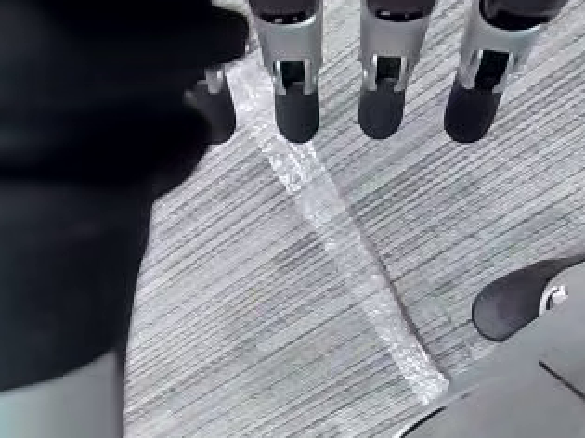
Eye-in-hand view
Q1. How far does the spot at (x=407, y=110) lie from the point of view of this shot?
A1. Roughly 600 mm.

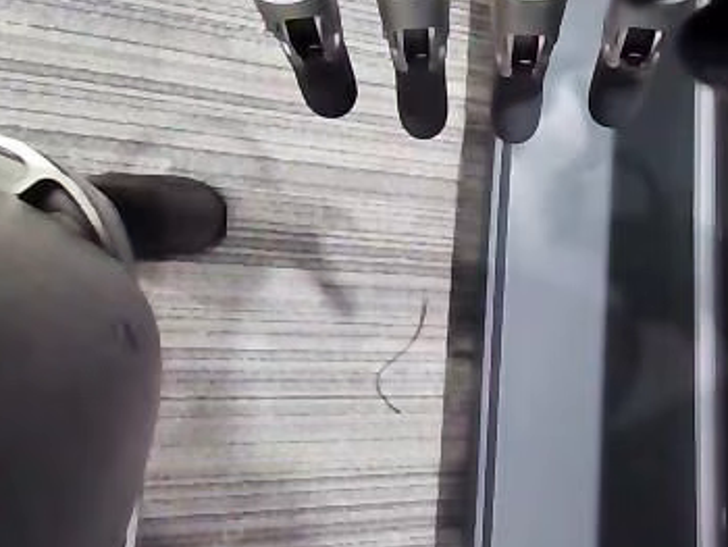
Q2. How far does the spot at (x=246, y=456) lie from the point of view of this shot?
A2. Roughly 598 mm.

